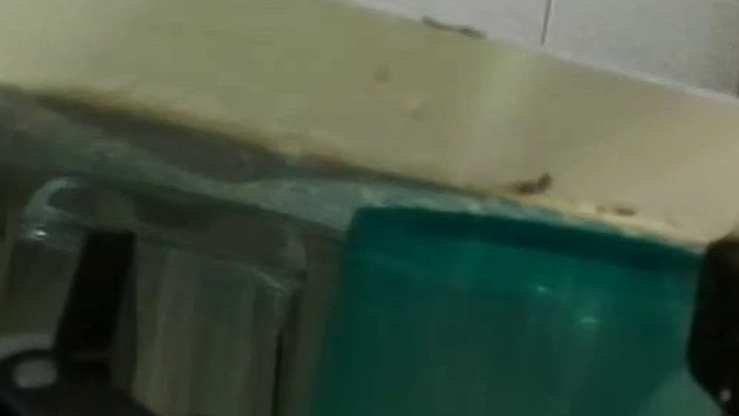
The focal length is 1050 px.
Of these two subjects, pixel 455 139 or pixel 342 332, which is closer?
pixel 455 139

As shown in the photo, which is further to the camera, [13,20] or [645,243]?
[645,243]

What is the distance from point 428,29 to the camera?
0.458 ft

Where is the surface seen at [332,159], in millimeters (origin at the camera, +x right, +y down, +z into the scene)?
(-5, -6, 136)

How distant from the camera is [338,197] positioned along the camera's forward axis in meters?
0.173

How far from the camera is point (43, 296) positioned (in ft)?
0.754

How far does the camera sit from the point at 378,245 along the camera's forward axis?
0.178m

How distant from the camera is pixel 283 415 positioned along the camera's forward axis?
235 mm

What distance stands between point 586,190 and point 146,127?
0.061 m

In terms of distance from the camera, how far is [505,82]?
0.144 meters

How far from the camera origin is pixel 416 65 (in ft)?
0.456

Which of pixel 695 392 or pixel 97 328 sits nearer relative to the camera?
pixel 97 328

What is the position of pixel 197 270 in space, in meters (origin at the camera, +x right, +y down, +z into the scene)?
(-0.037, 0.014, 0.226)

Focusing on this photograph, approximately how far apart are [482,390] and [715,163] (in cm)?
4.7

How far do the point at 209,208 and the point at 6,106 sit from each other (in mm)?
90

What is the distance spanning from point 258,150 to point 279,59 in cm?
1.3

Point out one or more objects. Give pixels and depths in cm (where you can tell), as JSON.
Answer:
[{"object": "blue cup", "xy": [521, 352], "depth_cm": 16.3}, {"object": "clear glasses", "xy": [213, 315]}]

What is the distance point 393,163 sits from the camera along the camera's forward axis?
13.8 centimetres
